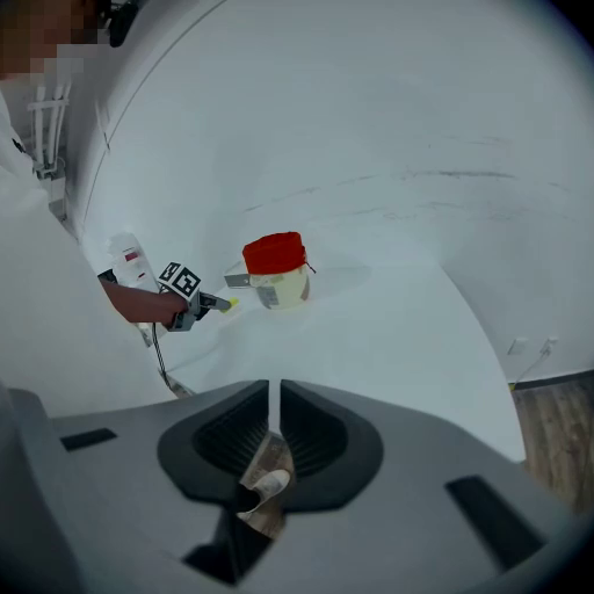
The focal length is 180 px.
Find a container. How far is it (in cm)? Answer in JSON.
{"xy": [275, 259], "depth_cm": 45.9}
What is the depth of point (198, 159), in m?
0.659
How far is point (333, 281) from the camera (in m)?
0.584
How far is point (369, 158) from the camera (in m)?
0.427
